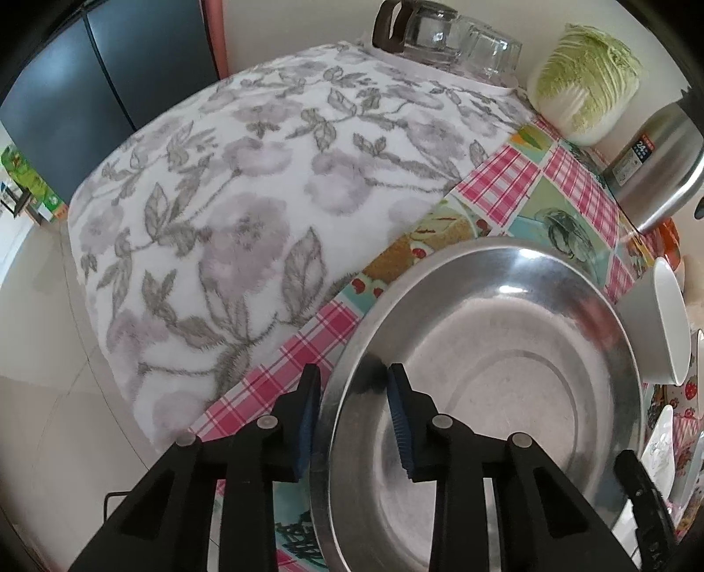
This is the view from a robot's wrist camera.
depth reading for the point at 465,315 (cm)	14
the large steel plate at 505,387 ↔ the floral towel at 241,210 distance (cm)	20
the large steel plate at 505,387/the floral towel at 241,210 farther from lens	floral towel
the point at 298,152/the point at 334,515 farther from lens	point at 298,152
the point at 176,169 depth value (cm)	18
